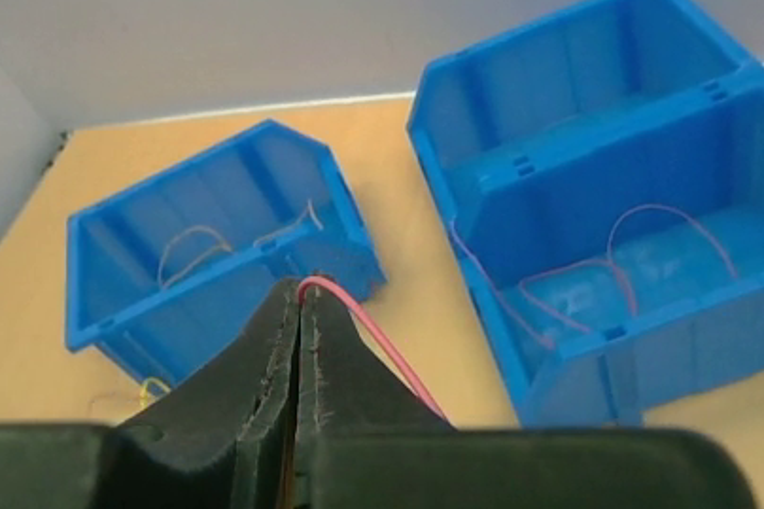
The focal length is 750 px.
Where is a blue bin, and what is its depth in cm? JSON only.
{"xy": [174, 258], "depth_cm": 71.3}
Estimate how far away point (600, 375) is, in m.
0.432
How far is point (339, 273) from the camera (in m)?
0.589
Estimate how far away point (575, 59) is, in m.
0.634
